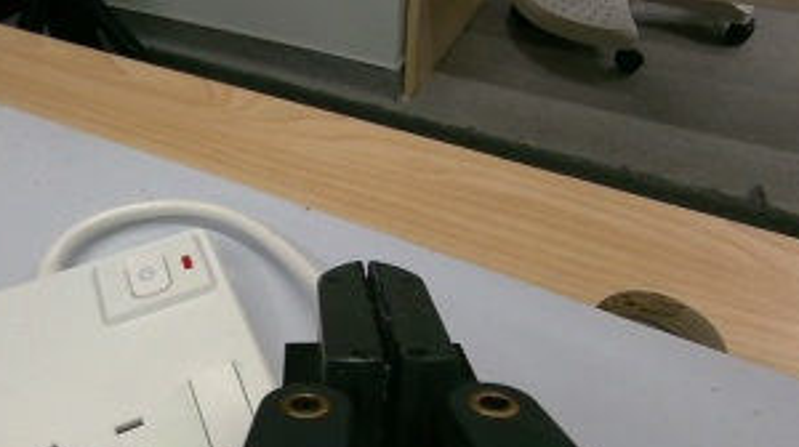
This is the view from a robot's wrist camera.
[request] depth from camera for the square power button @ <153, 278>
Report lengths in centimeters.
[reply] 19.6 cm
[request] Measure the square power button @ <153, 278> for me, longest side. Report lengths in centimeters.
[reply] 3.8 cm
